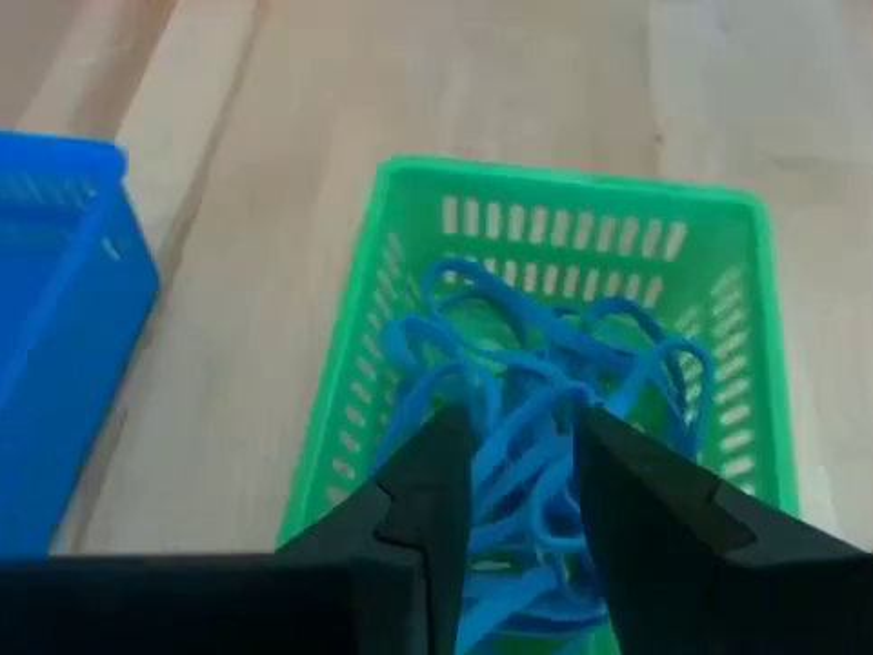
### Which way should the wrist camera pan, left or right, to bring the green basket at (586, 237) to the middle of the image?
right

### Which side, left or right, should the arm veer to avoid clipping the blue basket at (17, 262)?
right

